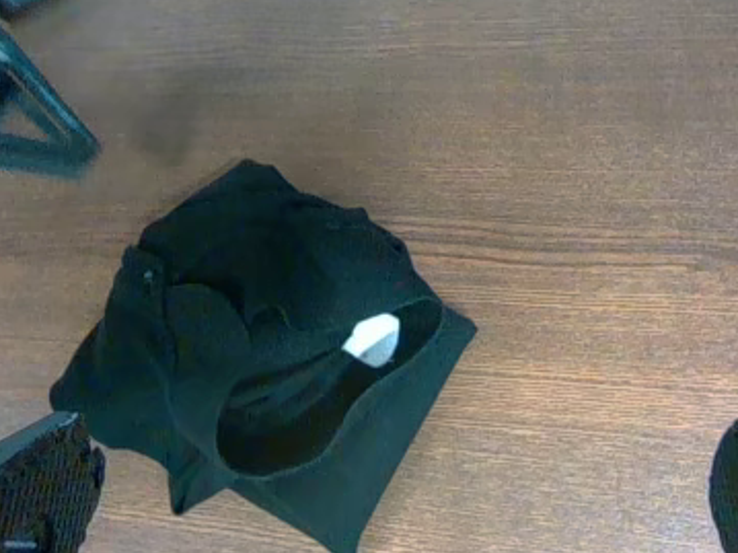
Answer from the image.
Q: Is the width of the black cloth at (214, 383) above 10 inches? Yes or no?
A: no
